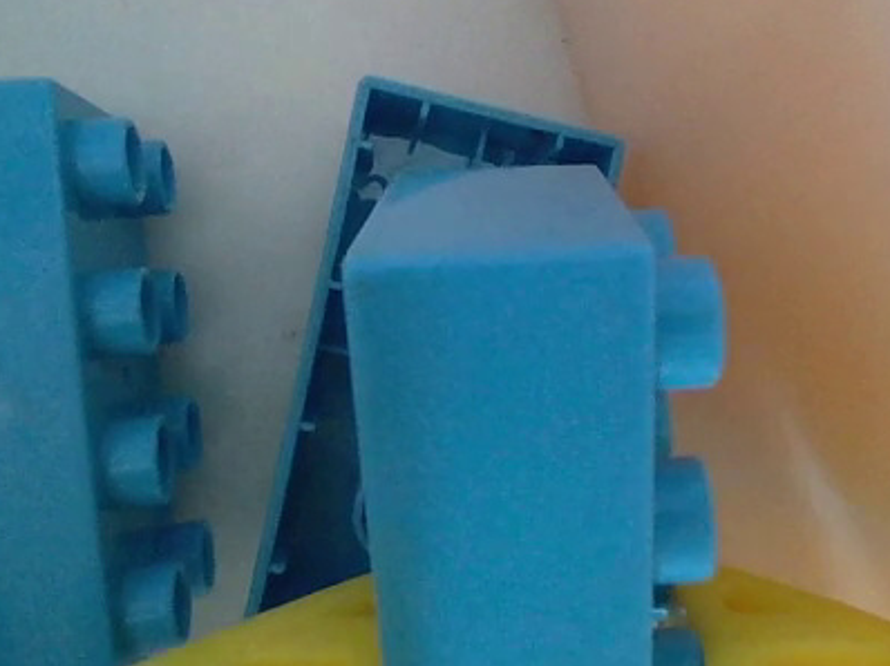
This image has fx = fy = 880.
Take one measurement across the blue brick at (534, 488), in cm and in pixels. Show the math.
Actual size ≈ 2.5 cm
Opposite edges: (365, 488), (707, 488)
Size in pixels = 707 - 365 = 342 px
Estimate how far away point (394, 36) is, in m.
0.12
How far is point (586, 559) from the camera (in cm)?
5.9
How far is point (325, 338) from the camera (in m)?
0.10
